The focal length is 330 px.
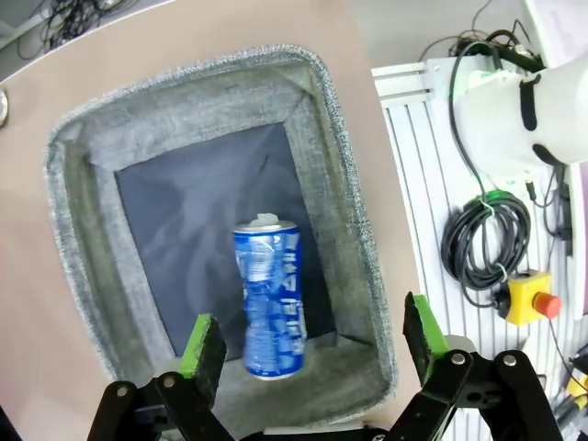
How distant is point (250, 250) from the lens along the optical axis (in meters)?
0.247

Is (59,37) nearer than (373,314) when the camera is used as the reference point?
No

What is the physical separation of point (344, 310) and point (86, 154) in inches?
11.04

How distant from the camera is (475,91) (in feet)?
1.267

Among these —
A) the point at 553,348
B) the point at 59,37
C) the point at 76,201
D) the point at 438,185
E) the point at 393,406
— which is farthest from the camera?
the point at 59,37

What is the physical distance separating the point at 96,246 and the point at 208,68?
181mm

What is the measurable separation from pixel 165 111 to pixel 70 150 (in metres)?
0.089

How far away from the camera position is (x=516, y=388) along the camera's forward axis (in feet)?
0.233

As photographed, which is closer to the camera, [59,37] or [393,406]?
[393,406]

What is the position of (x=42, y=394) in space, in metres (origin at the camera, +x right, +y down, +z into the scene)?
(-0.325, 0.217, 0.298)

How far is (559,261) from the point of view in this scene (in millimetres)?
482

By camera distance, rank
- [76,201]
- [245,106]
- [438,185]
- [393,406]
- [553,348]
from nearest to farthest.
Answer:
[76,201] → [245,106] → [393,406] → [438,185] → [553,348]

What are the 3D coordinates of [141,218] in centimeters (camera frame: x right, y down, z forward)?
(-13.9, -0.7, 28.2)

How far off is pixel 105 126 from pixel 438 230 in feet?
1.442

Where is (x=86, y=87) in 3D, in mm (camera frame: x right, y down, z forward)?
(-209, -138, 268)

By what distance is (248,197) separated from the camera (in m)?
0.289

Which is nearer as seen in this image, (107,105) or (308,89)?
(107,105)

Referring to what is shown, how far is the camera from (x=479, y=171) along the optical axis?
0.428 m

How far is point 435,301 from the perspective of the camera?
472 millimetres

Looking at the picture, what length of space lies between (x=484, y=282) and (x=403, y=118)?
0.914ft

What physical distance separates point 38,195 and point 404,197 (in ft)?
1.509

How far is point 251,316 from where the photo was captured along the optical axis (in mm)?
257

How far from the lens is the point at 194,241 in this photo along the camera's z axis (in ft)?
0.950
